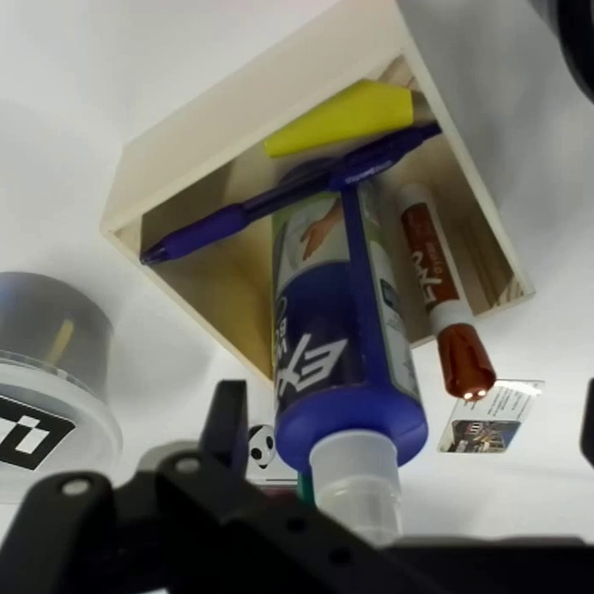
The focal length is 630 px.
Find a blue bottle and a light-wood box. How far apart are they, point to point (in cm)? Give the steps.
Blue bottle: at (349, 413), depth ≈ 19.5 cm
Light-wood box: at (196, 166), depth ≈ 22.1 cm
Difference across the image ≈ 9.7 cm
Depth difference = 22.1 - 19.5 = 2.6 cm
Straight-line distance = sqrt(difference across the image^2 + depth difference^2) = sqrt(9.7^2 + 2.6^2) = 10.0 cm
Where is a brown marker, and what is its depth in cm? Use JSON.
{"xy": [468, 367], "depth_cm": 22.4}
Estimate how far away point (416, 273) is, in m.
0.27
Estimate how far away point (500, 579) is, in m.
0.09
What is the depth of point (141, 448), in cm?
44.2
